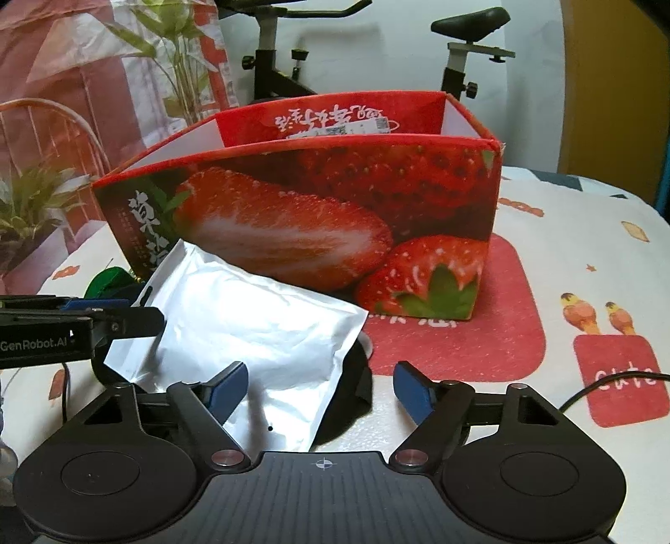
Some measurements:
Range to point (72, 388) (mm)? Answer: 209
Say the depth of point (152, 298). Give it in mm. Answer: 201
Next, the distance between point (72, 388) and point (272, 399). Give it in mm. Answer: 205
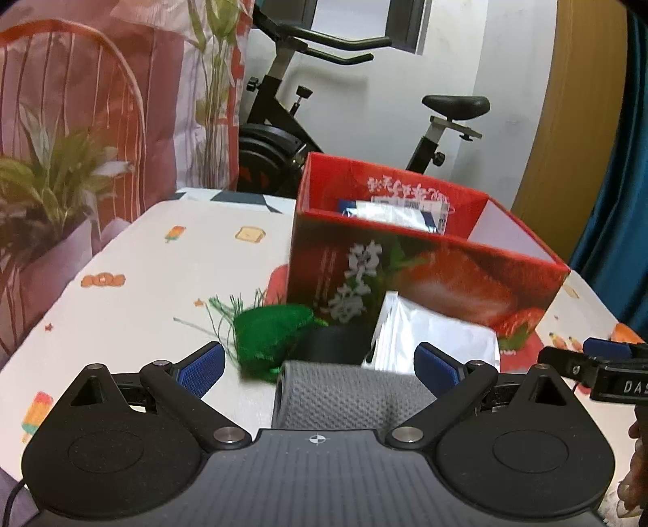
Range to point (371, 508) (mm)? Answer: 39
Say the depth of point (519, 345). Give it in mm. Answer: 315
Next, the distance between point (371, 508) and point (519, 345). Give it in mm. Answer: 373
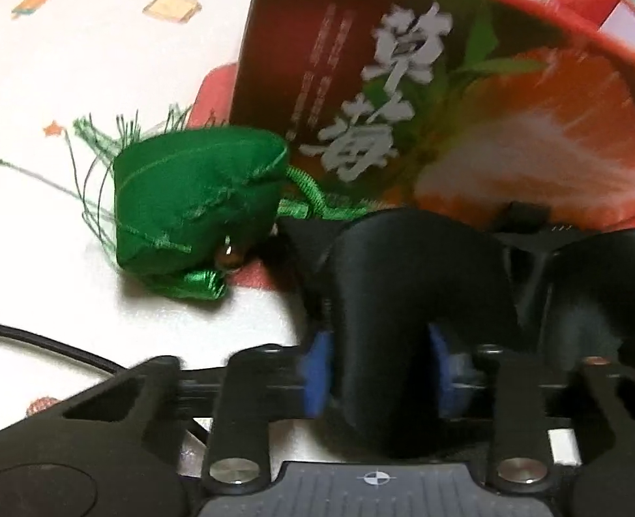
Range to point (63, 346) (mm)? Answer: 155
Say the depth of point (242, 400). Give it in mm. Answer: 86
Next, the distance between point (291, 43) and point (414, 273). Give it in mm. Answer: 95
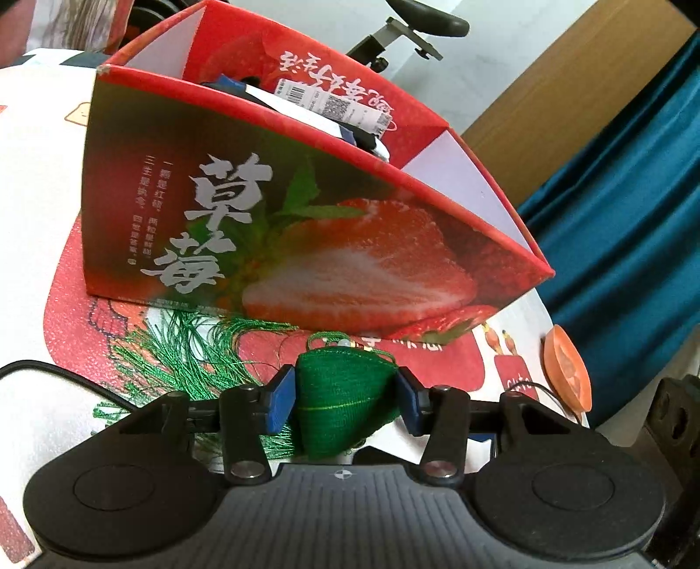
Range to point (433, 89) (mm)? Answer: 860
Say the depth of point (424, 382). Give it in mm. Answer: 262
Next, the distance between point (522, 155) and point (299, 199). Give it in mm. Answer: 852
